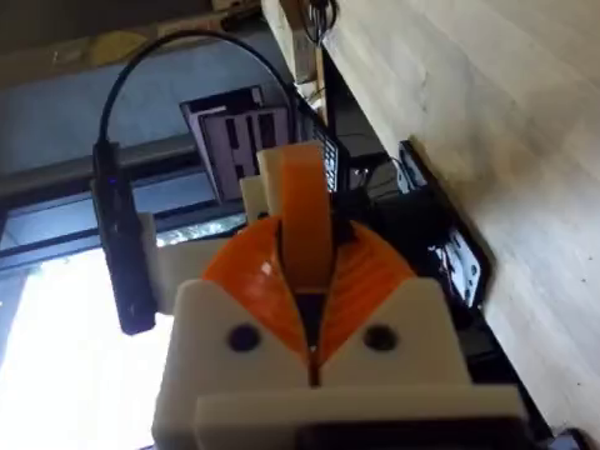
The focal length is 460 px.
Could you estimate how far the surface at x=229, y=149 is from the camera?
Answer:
1271 mm
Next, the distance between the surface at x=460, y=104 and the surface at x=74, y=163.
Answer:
3459 mm
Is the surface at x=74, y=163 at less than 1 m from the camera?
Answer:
Nope
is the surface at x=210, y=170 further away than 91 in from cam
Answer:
Nope
